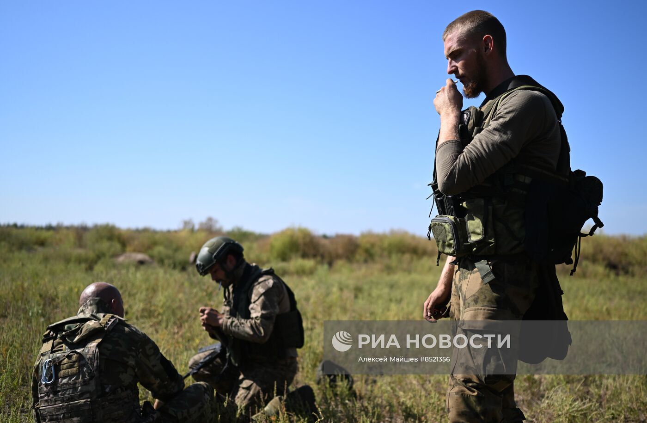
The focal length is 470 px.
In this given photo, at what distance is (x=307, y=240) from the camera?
65.5 ft

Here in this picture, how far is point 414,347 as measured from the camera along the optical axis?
682 centimetres

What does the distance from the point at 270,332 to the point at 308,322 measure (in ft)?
11.6

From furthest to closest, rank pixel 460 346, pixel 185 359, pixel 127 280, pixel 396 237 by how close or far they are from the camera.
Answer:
pixel 396 237, pixel 127 280, pixel 185 359, pixel 460 346

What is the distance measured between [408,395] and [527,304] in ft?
8.10

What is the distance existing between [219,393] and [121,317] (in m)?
1.74

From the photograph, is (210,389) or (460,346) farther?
(210,389)

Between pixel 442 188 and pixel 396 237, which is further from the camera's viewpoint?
pixel 396 237

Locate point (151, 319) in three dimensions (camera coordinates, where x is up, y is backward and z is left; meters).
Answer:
(-1.61, -7.02, 2.56)

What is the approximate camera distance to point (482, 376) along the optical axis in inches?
88.1

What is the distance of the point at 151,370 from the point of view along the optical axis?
3266mm

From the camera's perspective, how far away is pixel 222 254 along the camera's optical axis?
4586 millimetres

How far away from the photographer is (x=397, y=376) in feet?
17.7

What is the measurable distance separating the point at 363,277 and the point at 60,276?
8148 millimetres

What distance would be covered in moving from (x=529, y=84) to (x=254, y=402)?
353 centimetres

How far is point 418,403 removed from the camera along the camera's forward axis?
14.3 feet

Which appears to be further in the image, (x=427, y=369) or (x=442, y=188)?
(x=427, y=369)

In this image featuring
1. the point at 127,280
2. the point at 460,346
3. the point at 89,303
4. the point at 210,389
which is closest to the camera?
the point at 460,346

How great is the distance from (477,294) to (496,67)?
1.30m

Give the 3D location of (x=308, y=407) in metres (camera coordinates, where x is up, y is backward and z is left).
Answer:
(-1.74, -4.16, 0.14)

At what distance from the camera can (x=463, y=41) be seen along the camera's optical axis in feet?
8.70

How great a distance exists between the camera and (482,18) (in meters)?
2.62

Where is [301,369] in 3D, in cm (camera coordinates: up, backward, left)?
(-190, -567, 26)
